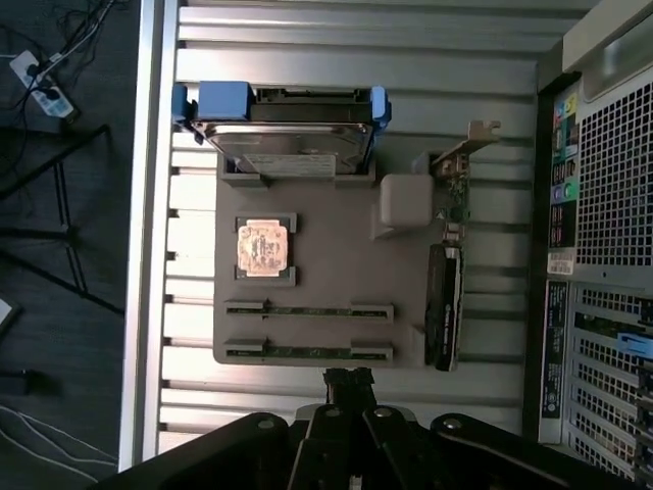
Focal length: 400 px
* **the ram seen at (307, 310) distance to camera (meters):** 0.351
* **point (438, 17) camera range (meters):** 0.368
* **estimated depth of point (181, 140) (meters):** 0.374
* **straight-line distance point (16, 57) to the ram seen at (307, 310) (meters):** 1.412
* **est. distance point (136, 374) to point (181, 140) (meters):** 0.222
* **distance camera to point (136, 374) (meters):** 0.372
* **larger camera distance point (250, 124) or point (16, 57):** point (16, 57)
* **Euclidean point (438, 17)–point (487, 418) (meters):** 0.369
